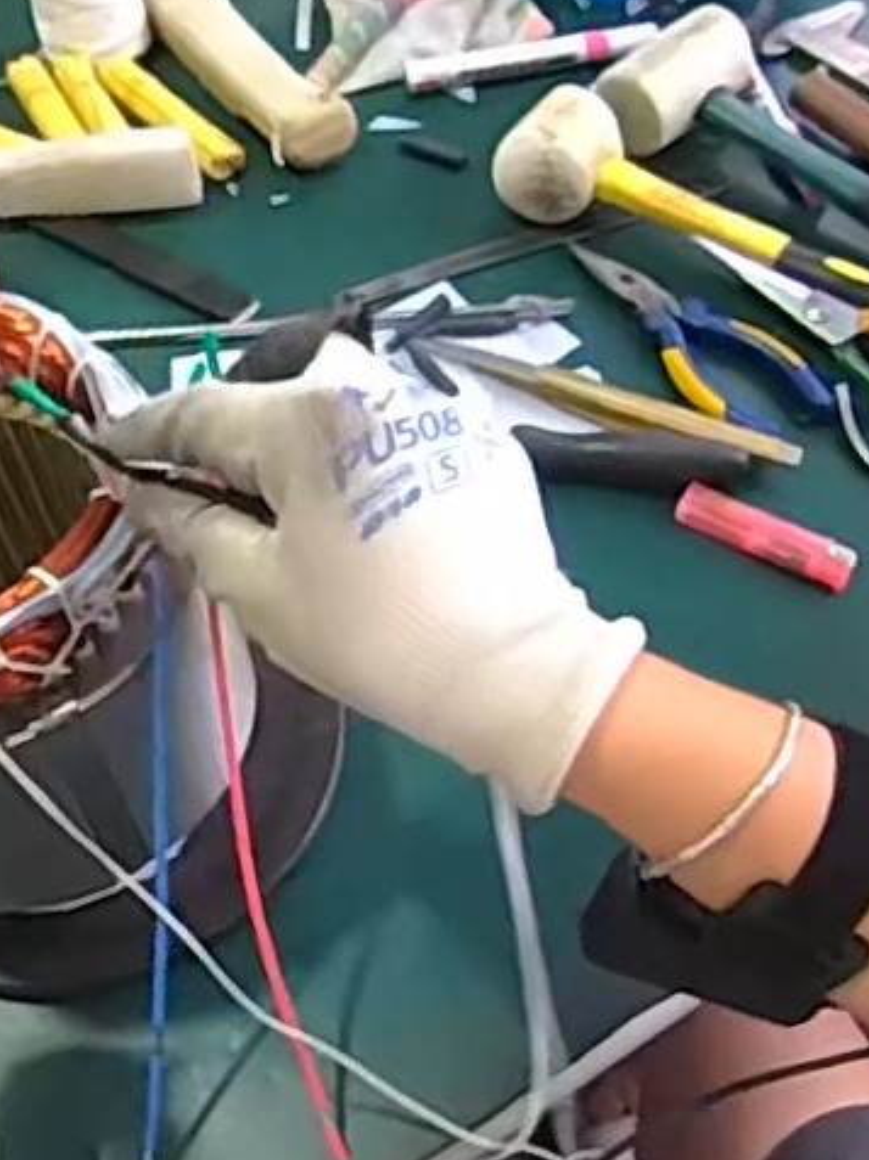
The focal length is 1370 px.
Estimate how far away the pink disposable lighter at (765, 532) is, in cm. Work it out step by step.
Edge pixels: (678, 499), (854, 576)
True size across the view ≈ 8.2 cm
Apparent size = √((854 - 678)² + (576 - 499)²) = 192 px
Depth = focal length × true size / apparent size = 1370 × 8.2 / 192 = 58.5 cm
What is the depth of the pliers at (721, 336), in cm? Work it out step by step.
Edge pixels: (586, 273), (830, 386)
True size across the view ≈ 12.6 cm
Apparent size = √((830 - 586)² + (386 - 273)²) = 269 px
Depth = focal length × true size / apparent size = 1370 × 12.6 / 269 = 64.2 cm
